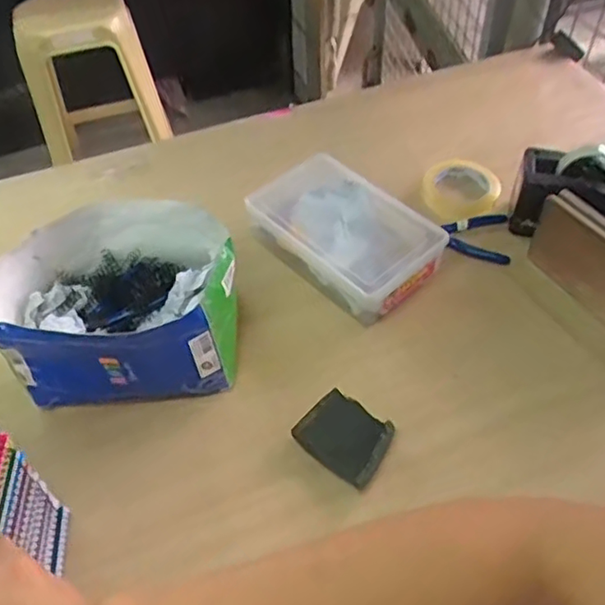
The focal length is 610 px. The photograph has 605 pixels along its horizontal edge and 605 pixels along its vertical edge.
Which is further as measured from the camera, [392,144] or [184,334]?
[392,144]

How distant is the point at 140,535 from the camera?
63.2cm

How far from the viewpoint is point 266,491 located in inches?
25.45

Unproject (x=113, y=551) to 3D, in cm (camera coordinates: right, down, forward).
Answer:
(-19.2, 25.4, 61.9)

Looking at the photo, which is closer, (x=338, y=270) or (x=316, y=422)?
(x=316, y=422)

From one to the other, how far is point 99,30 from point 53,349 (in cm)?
175.9

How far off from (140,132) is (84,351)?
83.23 inches

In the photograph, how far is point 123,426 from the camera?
2.451 ft

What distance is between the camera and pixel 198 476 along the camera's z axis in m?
0.675

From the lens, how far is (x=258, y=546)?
0.615 m

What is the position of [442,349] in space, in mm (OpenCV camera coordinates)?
(181, 61, 782)

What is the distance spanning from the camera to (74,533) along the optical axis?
2.106ft

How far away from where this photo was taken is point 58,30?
1.991m

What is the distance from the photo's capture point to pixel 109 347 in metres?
0.600

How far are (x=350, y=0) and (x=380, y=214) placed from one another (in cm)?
214.0

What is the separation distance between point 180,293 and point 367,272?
238 millimetres

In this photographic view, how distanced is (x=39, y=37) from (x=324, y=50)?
1023mm

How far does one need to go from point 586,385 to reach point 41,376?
0.650 meters

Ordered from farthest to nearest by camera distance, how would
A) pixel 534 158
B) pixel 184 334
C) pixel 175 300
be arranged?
pixel 534 158, pixel 175 300, pixel 184 334

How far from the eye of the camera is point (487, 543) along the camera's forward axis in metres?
0.296

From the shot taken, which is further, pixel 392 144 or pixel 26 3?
pixel 26 3

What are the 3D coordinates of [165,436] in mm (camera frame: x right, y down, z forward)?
(-162, 159, 720)

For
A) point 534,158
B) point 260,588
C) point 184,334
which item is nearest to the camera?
point 260,588
